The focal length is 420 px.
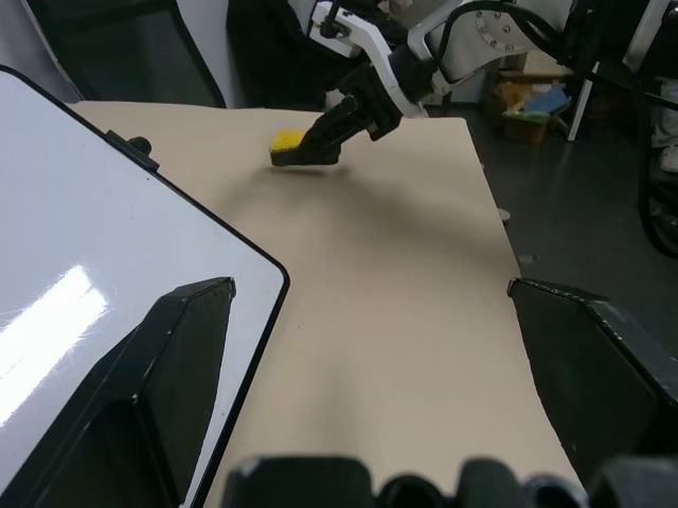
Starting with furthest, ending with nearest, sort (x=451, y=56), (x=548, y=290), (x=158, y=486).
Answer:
(x=451, y=56)
(x=548, y=290)
(x=158, y=486)

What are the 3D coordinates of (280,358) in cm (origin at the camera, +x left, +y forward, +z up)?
(3.2, 22.2, -5.5)

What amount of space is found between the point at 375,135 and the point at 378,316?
20.2cm

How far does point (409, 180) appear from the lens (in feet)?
1.333

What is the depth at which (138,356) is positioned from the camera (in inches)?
2.49

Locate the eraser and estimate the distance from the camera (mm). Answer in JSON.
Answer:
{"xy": [287, 141], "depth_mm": 426}

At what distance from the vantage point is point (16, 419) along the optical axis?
0.455 ft

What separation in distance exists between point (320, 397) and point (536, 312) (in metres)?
0.137

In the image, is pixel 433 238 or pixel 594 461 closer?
pixel 594 461

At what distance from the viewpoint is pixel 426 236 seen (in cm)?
32.8

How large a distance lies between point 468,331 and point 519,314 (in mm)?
152

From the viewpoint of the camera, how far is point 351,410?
0.200m

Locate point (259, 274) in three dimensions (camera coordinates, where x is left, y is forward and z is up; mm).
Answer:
(49, 257, -12)

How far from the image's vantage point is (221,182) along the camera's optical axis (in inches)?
15.61

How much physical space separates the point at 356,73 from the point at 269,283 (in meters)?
0.202

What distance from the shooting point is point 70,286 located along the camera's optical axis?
0.177 m

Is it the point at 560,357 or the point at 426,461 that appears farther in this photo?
the point at 426,461

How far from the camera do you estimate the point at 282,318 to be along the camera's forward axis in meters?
0.247
